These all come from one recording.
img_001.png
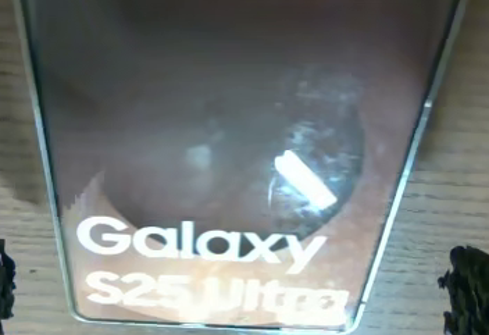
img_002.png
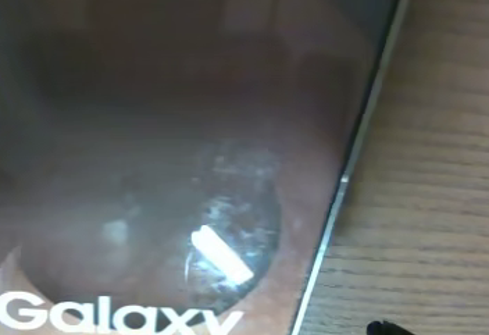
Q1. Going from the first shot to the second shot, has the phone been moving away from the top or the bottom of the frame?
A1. the top

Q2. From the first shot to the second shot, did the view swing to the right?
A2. yes

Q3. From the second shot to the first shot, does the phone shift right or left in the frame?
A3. right

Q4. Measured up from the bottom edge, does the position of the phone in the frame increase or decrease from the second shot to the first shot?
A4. increase

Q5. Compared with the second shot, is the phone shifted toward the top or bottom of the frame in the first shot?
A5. top

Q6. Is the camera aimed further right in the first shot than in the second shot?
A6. no

